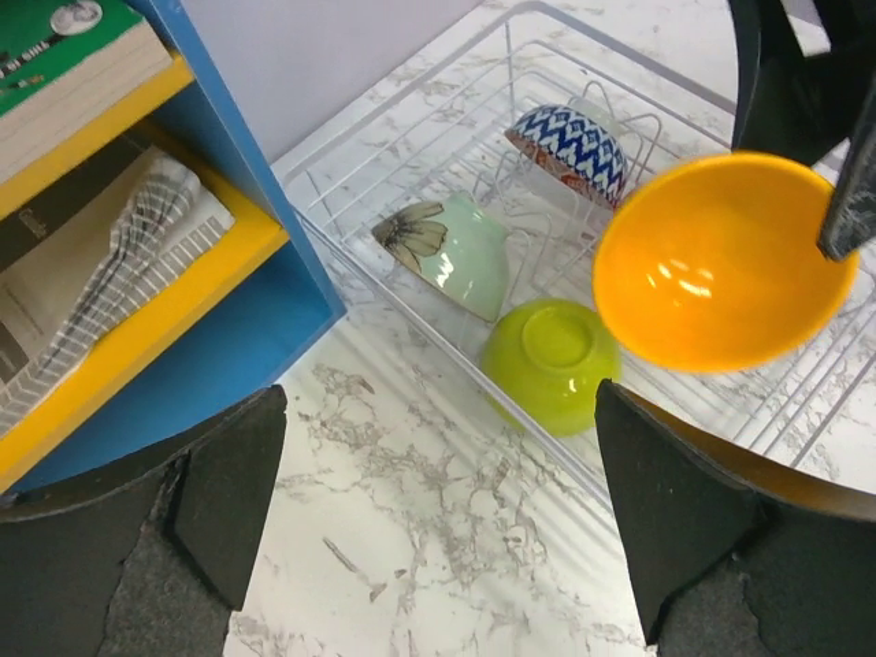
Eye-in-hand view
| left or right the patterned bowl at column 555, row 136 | right |
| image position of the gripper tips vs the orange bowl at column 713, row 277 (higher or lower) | lower |
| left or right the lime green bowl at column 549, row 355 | right |
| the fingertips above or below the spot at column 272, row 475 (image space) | above |
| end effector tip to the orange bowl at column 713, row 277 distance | 21 cm |
